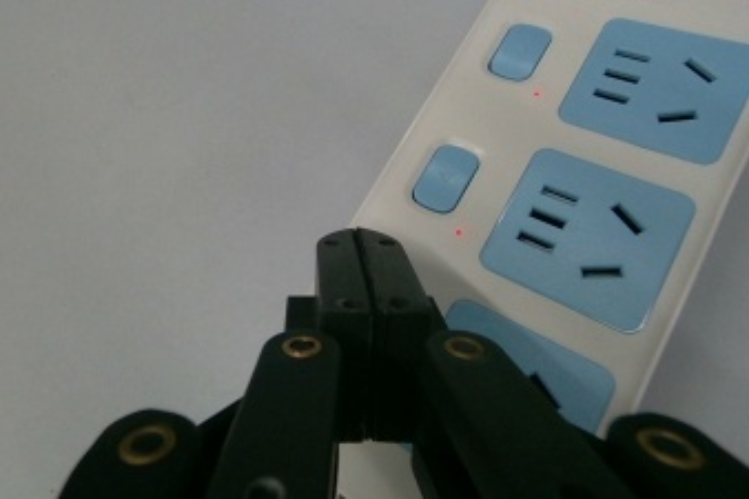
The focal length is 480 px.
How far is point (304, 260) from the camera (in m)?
0.151
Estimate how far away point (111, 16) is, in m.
0.222
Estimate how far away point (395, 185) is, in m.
0.121
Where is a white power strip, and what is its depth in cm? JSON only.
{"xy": [548, 196], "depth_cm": 10.9}
